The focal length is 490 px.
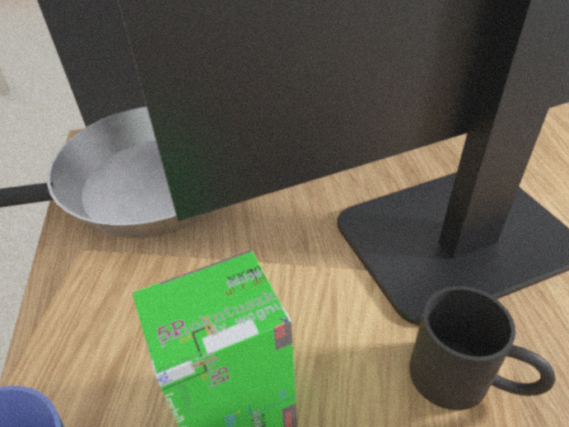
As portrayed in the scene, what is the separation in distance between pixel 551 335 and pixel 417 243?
14.8 centimetres

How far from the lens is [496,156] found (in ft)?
1.38

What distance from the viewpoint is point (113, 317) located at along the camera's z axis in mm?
480

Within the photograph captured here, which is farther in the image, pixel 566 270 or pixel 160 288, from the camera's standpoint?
pixel 566 270

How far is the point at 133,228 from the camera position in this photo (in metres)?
0.53

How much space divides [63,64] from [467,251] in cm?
66.1

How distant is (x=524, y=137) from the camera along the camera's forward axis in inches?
16.54

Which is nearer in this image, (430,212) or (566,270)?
(566,270)

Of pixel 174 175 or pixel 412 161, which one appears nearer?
pixel 174 175

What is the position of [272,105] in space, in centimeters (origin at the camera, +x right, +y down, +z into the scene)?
(-0.9, -7.3, 33.3)

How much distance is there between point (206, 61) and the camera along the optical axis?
0.29 meters

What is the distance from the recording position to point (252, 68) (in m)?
0.31

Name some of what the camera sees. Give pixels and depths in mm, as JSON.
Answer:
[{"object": "mug", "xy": [470, 335], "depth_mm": 424}, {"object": "monitor", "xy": [368, 96], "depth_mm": 360}, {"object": "box", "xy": [221, 349], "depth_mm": 276}]

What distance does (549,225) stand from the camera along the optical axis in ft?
1.75

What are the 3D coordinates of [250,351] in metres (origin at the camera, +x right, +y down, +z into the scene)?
(-0.020, 0.082, 0.290)

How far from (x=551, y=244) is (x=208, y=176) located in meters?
0.37

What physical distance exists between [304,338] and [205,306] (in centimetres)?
18.1

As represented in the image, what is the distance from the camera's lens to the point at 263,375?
31.5cm
